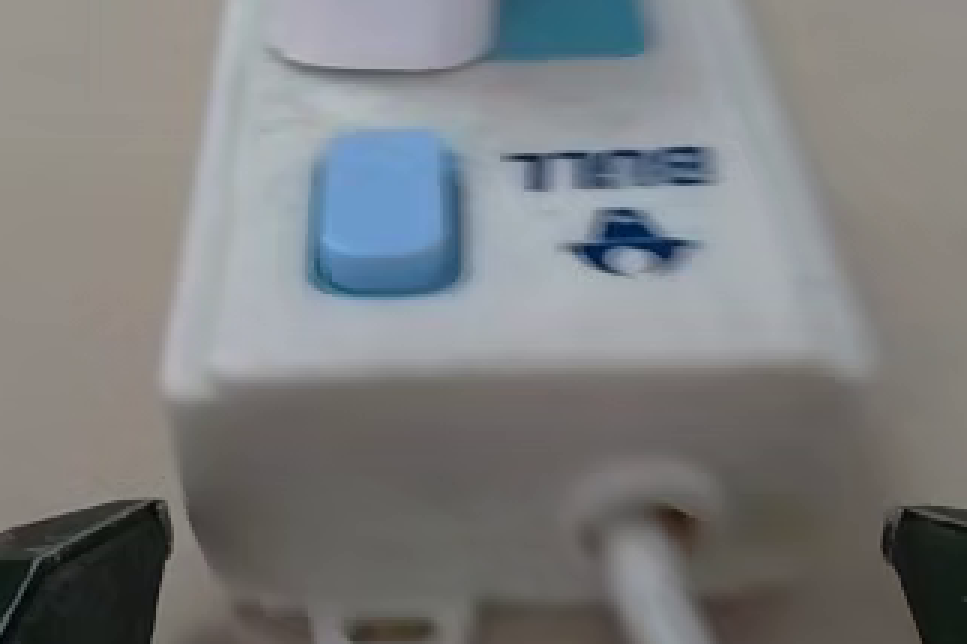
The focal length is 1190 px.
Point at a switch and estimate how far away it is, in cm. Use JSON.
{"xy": [387, 184], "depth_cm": 10.3}
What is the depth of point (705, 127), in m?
0.11
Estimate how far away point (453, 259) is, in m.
0.10
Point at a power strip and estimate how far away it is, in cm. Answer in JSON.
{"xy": [516, 298], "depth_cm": 9.7}
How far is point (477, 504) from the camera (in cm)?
10.2
